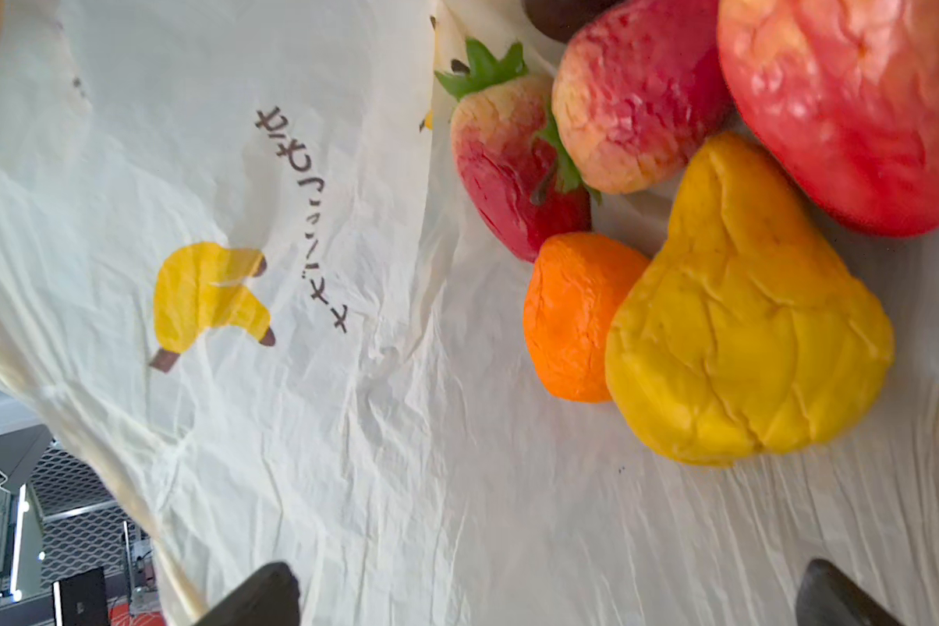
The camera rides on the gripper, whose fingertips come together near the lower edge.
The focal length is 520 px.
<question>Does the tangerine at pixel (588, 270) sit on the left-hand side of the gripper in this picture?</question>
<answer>Nope</answer>
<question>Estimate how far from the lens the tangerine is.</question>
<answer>Roughly 17.9 cm</answer>
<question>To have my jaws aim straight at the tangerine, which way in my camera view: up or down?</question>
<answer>Up</answer>
